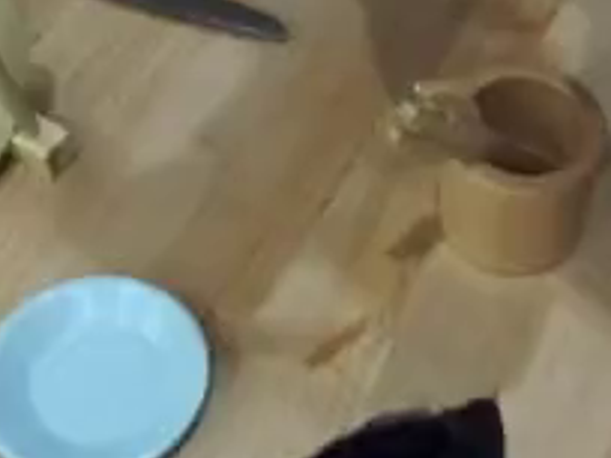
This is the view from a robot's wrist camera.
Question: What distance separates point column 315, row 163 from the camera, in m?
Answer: About 0.450 m from the camera.

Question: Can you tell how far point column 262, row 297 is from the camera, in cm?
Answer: Approximately 41.9 cm.

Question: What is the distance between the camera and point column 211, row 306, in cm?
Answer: I'd say 41.9 cm.

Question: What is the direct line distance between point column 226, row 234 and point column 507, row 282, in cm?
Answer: 11.0 cm or so.

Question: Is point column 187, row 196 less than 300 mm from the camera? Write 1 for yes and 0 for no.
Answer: 0

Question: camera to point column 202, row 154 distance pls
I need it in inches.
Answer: Point column 202, row 154 sits about 18.0 in away.

